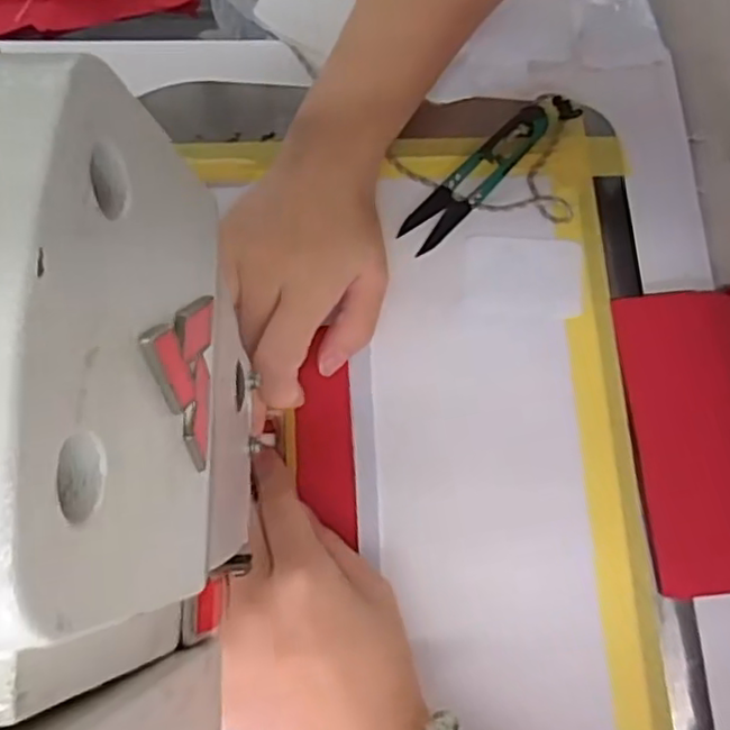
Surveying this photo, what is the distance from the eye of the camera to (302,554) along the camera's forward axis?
0.963 feet

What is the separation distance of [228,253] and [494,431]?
0.501ft

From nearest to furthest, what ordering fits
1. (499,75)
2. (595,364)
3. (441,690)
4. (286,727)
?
(286,727)
(441,690)
(595,364)
(499,75)

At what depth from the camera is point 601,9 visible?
40.0 cm

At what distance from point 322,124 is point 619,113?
6.91 inches

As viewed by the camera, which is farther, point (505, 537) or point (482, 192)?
point (482, 192)

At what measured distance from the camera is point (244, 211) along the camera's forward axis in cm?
33.9

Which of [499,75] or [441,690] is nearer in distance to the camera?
[441,690]

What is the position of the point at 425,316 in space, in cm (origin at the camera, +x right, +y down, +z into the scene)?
(3.1, -2.6, 37.0)

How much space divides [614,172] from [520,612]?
0.232m

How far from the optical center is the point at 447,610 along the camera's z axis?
0.335 m

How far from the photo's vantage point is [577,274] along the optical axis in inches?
14.60

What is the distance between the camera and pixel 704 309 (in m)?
0.365

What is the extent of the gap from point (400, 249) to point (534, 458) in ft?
0.408

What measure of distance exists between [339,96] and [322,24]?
0.088 m

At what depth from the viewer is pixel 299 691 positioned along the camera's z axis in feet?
0.908

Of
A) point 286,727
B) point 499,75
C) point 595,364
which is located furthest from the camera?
point 499,75

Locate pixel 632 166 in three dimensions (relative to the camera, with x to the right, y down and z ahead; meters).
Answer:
(0.149, -0.110, 0.388)

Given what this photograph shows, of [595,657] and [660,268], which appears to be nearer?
[595,657]

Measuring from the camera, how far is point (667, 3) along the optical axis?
423 mm

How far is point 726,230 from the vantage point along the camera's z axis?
0.397 m

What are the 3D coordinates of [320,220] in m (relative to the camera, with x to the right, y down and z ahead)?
(-0.021, -0.068, 0.337)

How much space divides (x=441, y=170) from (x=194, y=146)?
0.135m
